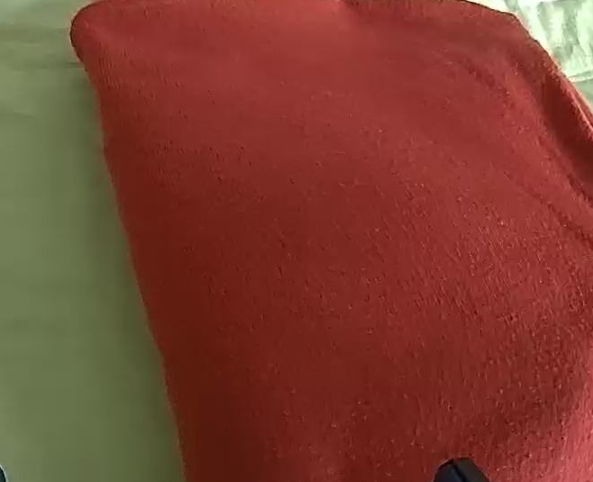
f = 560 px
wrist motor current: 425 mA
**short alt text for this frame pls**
Folded red fabric on a green cloth surface

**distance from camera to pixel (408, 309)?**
0.170m

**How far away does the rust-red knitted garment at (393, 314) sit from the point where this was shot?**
0.168m

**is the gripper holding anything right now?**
No, it doesn't appear to be holding anything.

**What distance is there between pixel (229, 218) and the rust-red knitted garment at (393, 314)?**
0.060m

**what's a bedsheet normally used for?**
It covers a mattress so there's a clean, comfortable surface to sleep on.

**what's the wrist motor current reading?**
The wrist motor current is 425 mA.

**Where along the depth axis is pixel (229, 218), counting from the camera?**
0.178m

